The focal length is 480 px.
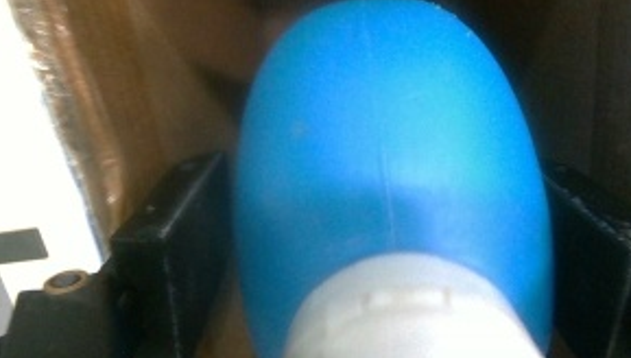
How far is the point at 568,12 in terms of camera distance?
11.0cm

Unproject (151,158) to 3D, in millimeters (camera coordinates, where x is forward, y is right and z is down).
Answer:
(79, -27, -3)

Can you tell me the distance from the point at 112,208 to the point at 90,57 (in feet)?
0.088

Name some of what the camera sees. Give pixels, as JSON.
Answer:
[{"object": "blue rubber bulb", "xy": [387, 160]}, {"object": "white cap", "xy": [415, 356]}]

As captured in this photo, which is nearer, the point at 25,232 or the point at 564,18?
the point at 564,18

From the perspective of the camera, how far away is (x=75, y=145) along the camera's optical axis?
74mm

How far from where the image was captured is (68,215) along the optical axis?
0.294 metres

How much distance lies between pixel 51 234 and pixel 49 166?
48 mm

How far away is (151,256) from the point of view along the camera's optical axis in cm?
6.8

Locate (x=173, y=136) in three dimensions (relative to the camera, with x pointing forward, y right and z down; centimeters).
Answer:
(8.8, -2.6, -0.8)

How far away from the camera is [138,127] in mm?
87

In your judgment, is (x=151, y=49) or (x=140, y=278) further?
(x=151, y=49)

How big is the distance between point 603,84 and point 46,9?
0.337 ft

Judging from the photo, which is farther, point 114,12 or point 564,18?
point 564,18

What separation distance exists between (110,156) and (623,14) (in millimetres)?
97

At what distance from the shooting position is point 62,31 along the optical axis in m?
0.070

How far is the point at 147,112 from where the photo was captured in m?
0.095

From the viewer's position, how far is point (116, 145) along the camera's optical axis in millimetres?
82
